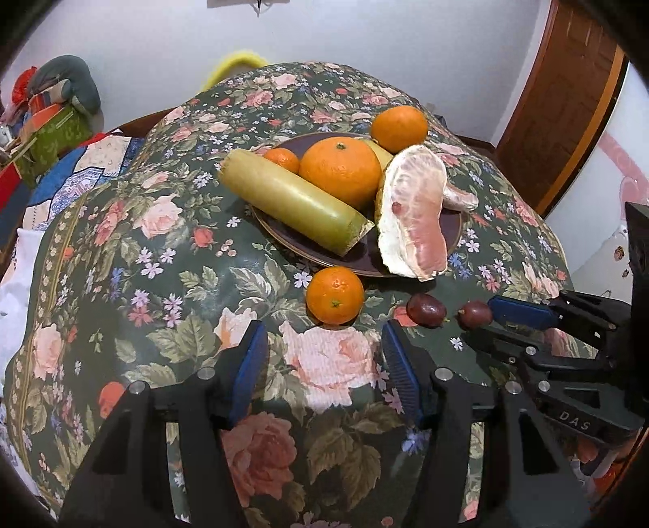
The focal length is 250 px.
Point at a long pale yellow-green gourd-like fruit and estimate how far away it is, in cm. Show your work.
Position in the image: (264, 184)
Endpoints: (281, 221), (305, 180)
Apparent size = sqrt((305 - 281)^2 + (221 - 180)^2) = 48 px
Physical size: about 3.1 cm
Depth = focal length * physical size / apparent size = 250 * 3.1 / 48 = 16.1 cm
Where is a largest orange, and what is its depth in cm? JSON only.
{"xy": [341, 165], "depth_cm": 16.7}
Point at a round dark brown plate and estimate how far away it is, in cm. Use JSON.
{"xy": [364, 259], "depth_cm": 17.1}
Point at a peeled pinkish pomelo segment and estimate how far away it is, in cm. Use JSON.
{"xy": [411, 189], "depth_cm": 16.4}
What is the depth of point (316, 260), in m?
0.16
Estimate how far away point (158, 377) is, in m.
0.10
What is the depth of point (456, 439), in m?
0.04
